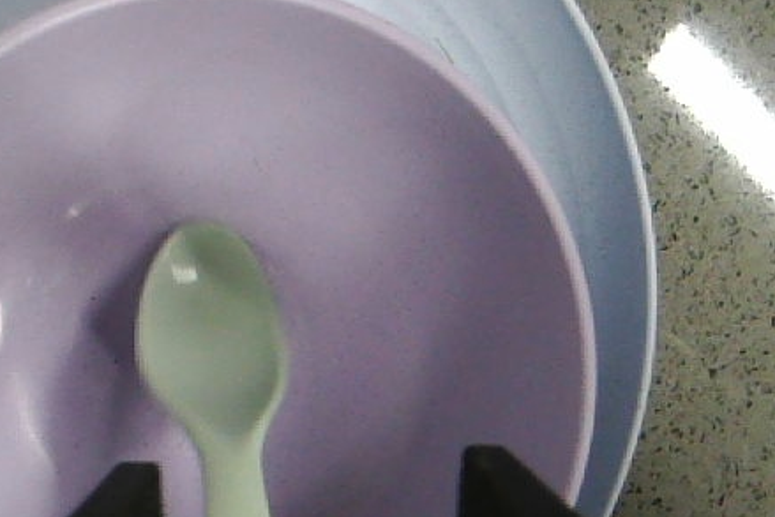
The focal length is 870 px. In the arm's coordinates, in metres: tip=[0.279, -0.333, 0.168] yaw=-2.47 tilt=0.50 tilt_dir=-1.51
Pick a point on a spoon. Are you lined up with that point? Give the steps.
Spoon: at (210, 352)
Spot straight below the gripper: (246, 464)
Offset right in the image: about -0.002 m
Offset up in the image: about 0.020 m
Image right, in the arm's axes = (cos(yaw), sin(yaw)) = (cos(-2.47), sin(-2.47)) = (-0.783, -0.622)
Image up, in the arm's axes = (-sin(yaw), cos(yaw)) = (0.622, -0.783)
Move = offset right * image right + offset up * image up = -0.002 * (-0.783, -0.622) + 0.020 * (0.622, -0.783) = (0.014, -0.014) m
Goal = tip + move = (0.279, -0.333) + (0.014, -0.014) = (0.293, -0.347) m
Length of the move = sqrt(0.014^2 + (-0.014)^2) = 0.01980 m
Lined up (within 0.02 m)? 0.01980 < 0.02, so yes
